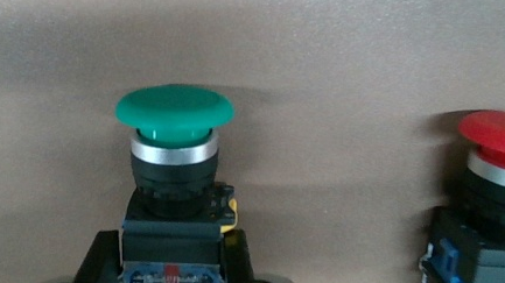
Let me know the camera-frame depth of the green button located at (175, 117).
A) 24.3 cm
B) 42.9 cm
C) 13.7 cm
C
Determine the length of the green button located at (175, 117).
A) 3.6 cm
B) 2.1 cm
A
